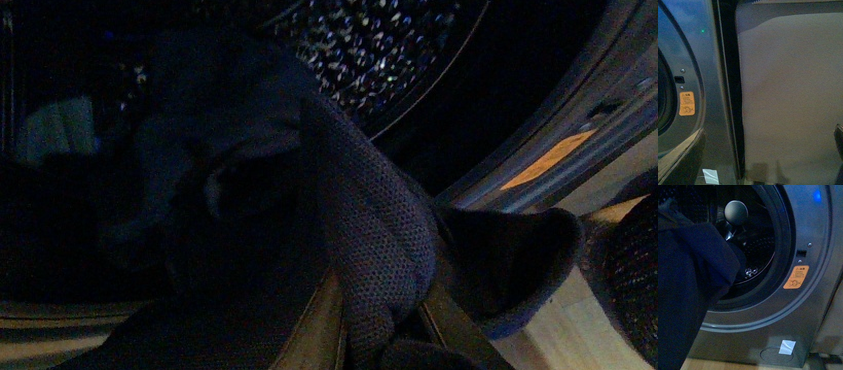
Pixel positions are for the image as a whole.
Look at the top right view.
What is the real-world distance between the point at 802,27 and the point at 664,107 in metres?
0.319

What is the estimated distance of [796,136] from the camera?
1.167 ft

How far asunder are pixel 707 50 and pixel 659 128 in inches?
9.52

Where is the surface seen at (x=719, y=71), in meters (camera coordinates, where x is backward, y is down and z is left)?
(-0.290, -0.038, 0.056)

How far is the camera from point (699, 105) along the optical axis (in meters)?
0.325

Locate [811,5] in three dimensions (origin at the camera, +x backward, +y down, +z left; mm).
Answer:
(-229, -129, -90)

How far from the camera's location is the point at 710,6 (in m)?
0.235

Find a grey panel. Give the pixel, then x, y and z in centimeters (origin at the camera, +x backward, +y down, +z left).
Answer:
[804,92], at (-29.9, 0.1, -10.5)

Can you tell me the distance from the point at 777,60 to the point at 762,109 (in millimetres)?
110

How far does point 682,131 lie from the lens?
36.6 centimetres

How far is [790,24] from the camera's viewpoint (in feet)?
0.802

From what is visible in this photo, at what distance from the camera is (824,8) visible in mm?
229

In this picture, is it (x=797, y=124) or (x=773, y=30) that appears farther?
(x=797, y=124)

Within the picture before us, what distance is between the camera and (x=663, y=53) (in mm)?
281

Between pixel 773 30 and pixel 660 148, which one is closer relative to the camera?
pixel 773 30

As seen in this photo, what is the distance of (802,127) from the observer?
0.341m

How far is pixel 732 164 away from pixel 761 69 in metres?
0.269

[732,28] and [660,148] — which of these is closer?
[732,28]
